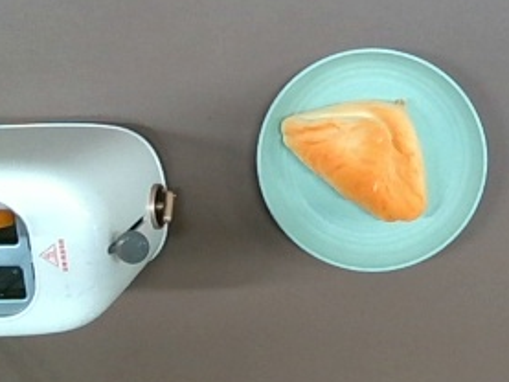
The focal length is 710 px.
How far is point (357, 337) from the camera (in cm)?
67.8
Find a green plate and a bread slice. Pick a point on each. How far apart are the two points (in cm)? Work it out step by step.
Green plate: at (320, 223), depth ≈ 64.6 cm
Bread slice: at (362, 146), depth ≈ 58.8 cm
Difference across the image ≈ 8.0 cm
Depth difference = 64.6 - 58.8 = 5.8 cm
Straight-line distance = √(difference across the image² + depth difference²) = √(8.0² + 5.8²) = 9.9 cm
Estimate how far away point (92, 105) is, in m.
0.637
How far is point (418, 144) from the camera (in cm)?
61.1
